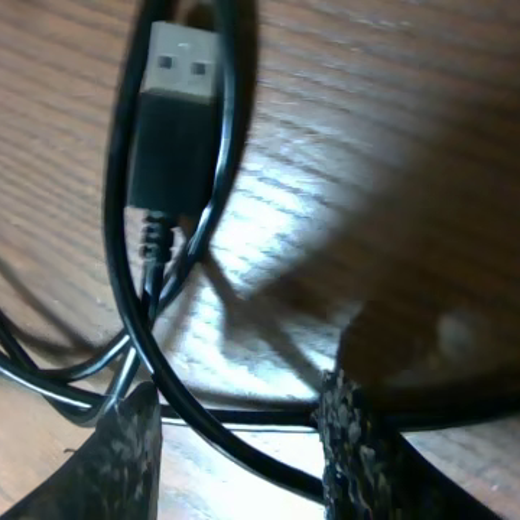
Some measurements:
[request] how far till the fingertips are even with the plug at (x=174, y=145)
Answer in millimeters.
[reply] 15 millimeters
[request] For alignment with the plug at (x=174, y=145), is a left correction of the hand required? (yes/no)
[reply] Yes
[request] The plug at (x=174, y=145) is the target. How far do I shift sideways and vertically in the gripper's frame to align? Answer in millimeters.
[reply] 10 millimeters to the left / 54 millimeters up
